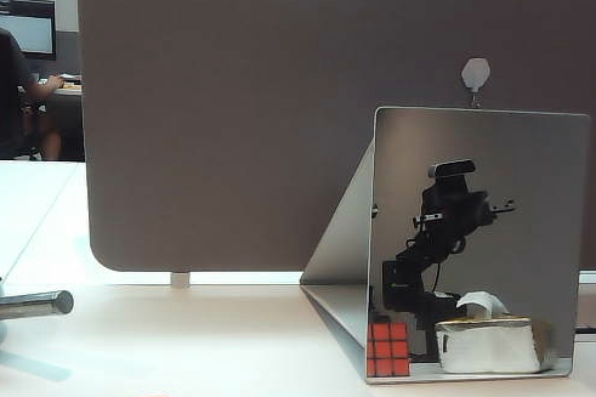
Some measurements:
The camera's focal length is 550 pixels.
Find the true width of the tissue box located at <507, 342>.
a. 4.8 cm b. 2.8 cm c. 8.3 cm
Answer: a
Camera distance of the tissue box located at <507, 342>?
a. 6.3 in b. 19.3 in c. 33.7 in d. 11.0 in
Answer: b
